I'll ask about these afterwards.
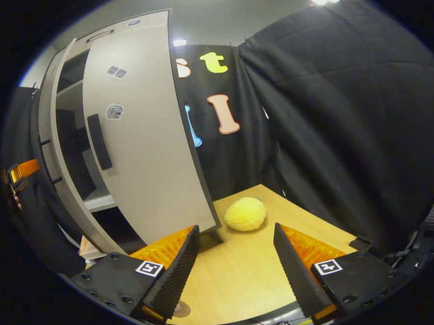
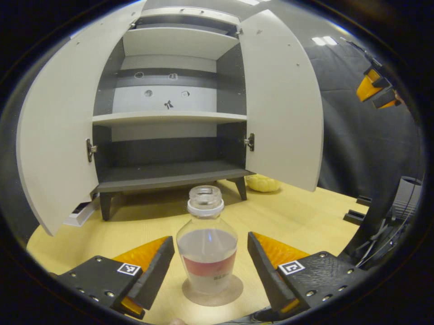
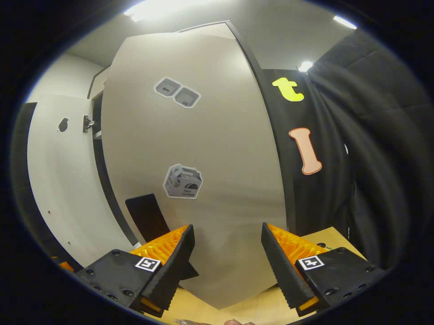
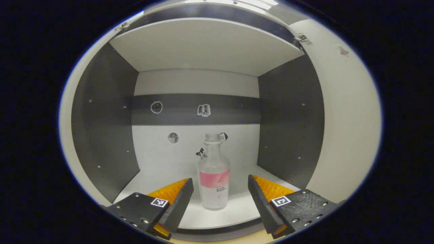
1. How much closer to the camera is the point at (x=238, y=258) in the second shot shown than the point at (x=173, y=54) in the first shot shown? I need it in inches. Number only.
3.5
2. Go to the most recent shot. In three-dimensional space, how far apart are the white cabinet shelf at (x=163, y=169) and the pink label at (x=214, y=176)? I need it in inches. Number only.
11.3
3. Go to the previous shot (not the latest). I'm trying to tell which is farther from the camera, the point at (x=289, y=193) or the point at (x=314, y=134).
point at (x=314, y=134)
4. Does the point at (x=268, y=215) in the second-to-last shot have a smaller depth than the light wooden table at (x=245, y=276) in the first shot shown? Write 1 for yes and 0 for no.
1
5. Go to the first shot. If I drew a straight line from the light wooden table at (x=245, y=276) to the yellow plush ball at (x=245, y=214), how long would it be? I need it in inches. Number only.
11.3
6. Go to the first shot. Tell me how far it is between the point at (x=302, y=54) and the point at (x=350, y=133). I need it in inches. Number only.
22.6
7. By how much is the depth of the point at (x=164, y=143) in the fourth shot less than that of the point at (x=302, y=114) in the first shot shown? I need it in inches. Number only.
17.0
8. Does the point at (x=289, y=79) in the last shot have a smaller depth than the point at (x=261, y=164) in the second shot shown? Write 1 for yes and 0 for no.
1
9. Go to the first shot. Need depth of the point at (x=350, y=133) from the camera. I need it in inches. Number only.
21.4
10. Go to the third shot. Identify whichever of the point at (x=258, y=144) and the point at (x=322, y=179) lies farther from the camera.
point at (x=322, y=179)
